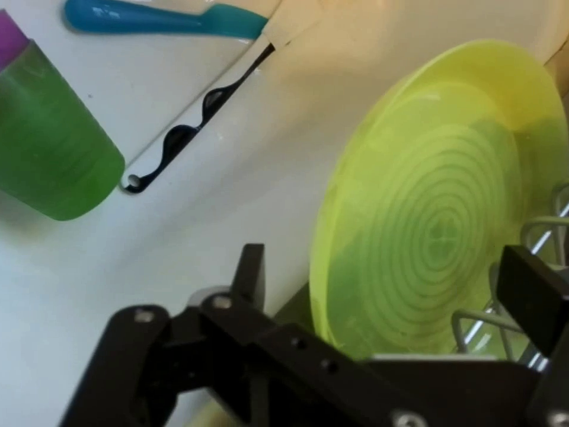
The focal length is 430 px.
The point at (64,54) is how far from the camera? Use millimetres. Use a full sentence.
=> Relative to the camera, the point at (64,54) sits at a depth of 287 mm.
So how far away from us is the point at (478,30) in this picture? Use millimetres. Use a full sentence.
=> Seen from the camera, the point at (478,30) lies at a depth of 365 mm.
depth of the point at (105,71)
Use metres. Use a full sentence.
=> The camera is separated from the point at (105,71) by 0.303 m.
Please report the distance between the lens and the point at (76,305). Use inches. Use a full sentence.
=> From where the picture was taken, the point at (76,305) is about 12.0 in away.
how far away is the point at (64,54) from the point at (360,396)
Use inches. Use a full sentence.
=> The distance separating the point at (360,396) and the point at (64,54) is roughly 11.7 in.
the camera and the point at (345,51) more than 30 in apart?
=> no
